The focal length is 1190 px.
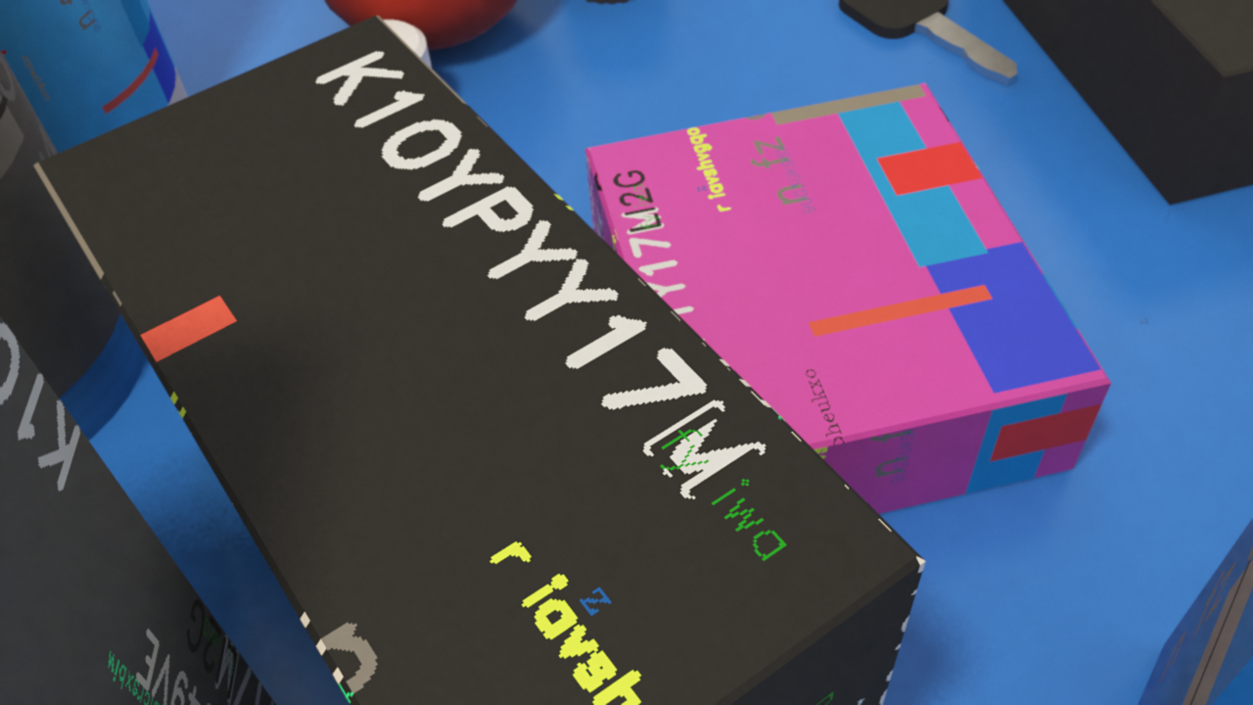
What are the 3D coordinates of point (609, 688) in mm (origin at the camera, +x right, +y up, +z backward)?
(-2, -36, -127)

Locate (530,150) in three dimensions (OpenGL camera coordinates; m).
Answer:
(-0.024, 0.050, -0.296)

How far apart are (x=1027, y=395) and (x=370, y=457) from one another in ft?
0.39

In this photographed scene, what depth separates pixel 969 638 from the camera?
210 millimetres

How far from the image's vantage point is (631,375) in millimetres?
153

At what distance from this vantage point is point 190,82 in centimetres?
32.0

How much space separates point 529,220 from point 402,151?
0.03 meters

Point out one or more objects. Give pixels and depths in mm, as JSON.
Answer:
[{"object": "box", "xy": [860, 290], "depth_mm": 223}]

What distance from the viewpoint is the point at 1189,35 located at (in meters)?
0.25

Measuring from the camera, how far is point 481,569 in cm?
13.6

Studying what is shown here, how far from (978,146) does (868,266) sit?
81mm

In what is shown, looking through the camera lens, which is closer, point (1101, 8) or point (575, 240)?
point (575, 240)

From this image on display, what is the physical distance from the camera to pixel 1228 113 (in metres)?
0.25

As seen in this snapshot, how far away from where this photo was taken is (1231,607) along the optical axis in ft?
0.49

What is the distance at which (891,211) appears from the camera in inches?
9.29

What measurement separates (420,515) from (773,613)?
43 millimetres

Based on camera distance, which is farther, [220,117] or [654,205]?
[654,205]

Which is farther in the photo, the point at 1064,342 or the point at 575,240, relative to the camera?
the point at 1064,342
